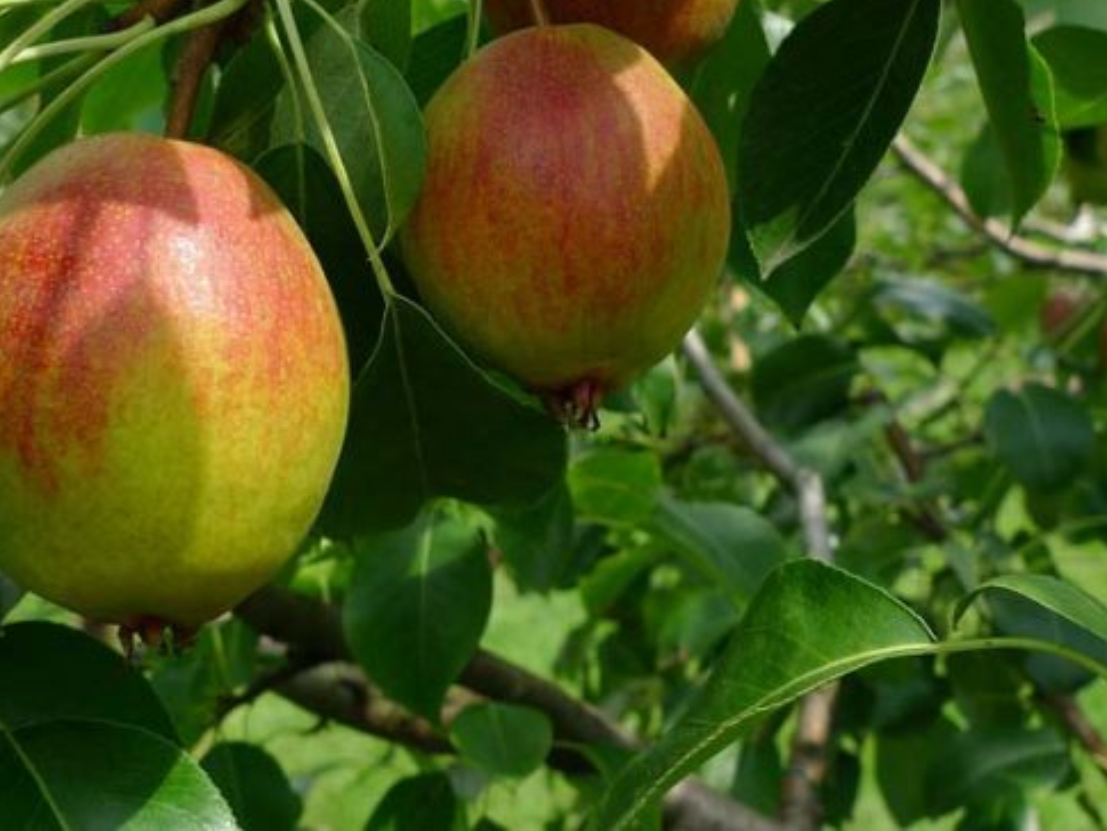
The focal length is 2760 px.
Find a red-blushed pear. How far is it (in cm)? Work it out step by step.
Pixel: (133, 382)
Endpoints: (128, 135), (138, 628)
Apparent size = √((138 - 128)² + (628 - 135)²) = 493 px
True size ≈ 6.6 cm
Distance from the camera = focal length × true size / apparent size = 2760 × 6.6 / 493 = 36.9 cm
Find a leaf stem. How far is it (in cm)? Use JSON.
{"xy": [327, 128], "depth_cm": 39.9}
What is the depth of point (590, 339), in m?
0.408
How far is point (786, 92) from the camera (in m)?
0.471
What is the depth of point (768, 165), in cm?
46.5
